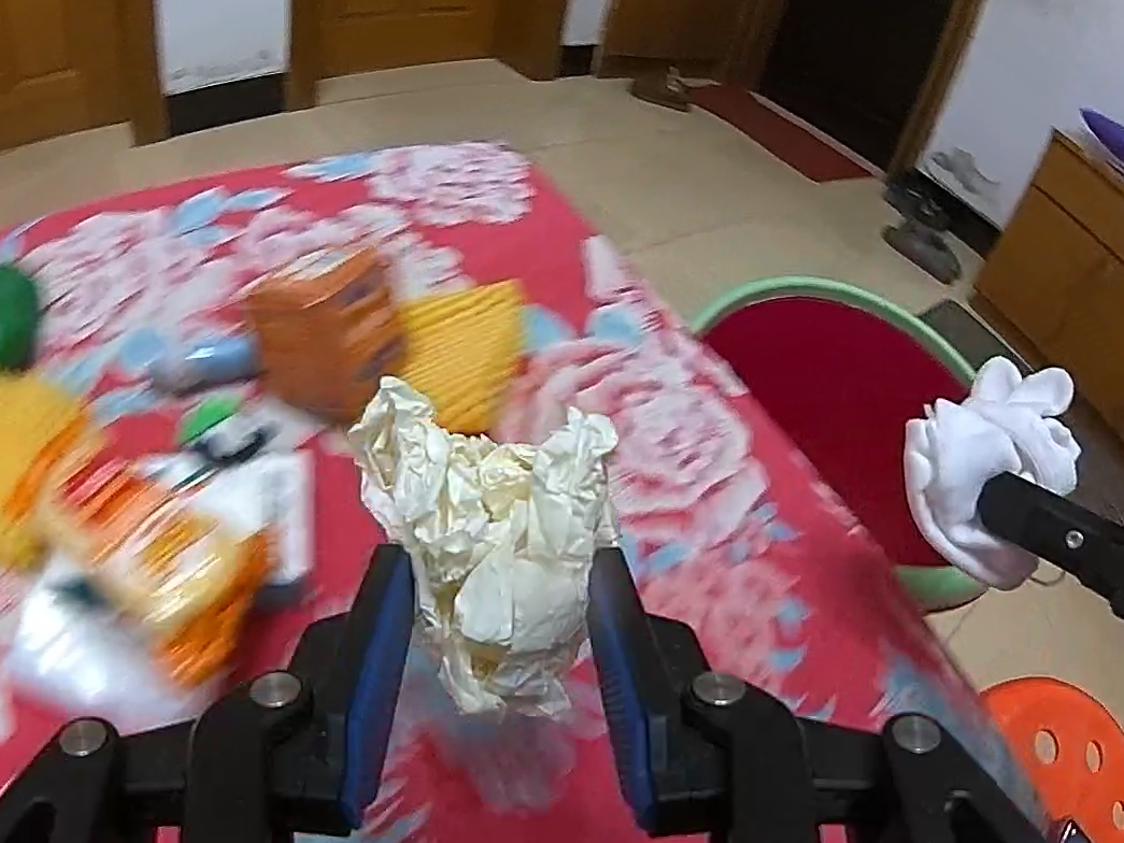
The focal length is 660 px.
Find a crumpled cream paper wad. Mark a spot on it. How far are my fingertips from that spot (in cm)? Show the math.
Where the fingertips would meet: at (507, 568), depth ≈ 13.1 cm
Crumpled cream paper wad: at (489, 518), depth ≈ 12.4 cm
Forward = object depth - fingertip depth = 12.4 - 13.1 = -0.7 cm
Right of the fingertips ≈ -0.3 cm
Down from the fingertips ≈ -1.2 cm
Total distance = sqrt(forward^2 + right^2 + down^2) = sqrt((-0.7)^2 + (-0.3)^2 + (-1.2)^2) = 1.4 cm
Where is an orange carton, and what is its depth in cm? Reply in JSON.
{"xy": [328, 341], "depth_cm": 22.5}
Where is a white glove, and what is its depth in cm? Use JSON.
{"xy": [990, 470], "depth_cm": 15.9}
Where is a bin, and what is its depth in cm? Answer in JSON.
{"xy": [828, 298], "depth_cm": 42.4}
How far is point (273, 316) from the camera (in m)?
0.226
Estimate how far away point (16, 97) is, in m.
1.349
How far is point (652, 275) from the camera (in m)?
1.360
